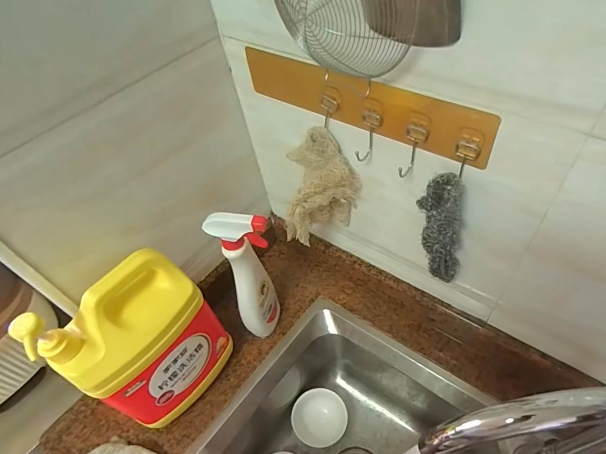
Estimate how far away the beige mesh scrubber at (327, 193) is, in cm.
54.7
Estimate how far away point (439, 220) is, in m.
0.459
